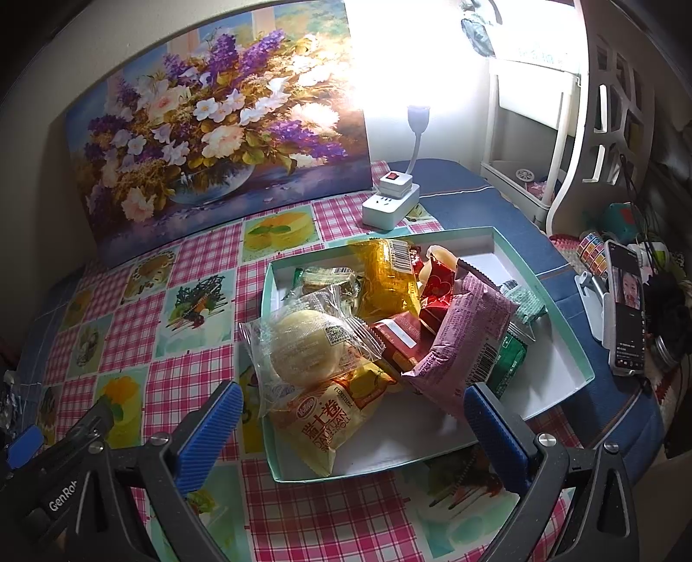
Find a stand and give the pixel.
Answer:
(592,305)

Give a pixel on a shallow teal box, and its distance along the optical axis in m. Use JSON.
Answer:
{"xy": [562, 319], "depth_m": 0.207}

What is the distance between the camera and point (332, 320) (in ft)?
0.613

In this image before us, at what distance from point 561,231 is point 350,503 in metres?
0.489

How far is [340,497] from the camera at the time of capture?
0.162 meters

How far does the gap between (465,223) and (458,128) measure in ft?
1.060

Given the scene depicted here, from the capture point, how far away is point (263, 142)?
358mm

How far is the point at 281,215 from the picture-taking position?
41.1 centimetres

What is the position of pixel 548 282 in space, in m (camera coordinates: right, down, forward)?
(0.257, -0.028, 0.274)

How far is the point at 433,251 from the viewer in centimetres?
26.8

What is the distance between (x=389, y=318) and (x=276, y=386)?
10.5 cm

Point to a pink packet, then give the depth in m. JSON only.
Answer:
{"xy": [462, 345], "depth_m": 0.161}

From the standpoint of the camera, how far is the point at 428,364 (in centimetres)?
16.6

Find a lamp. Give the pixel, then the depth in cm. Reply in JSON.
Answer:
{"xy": [392, 201], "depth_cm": 35.1}

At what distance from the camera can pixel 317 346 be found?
178mm

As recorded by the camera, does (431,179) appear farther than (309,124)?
Yes

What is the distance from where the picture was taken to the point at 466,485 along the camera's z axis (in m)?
0.153

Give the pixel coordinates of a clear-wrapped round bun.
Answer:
[303, 349]

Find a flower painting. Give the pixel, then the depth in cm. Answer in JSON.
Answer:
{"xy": [208, 146], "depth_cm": 33.8}

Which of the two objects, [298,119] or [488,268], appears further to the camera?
[298,119]

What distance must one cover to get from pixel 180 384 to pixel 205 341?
0.192 feet

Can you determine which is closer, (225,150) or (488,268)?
(488,268)

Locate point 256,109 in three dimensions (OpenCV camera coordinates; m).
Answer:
(-0.151, -0.313, 0.323)
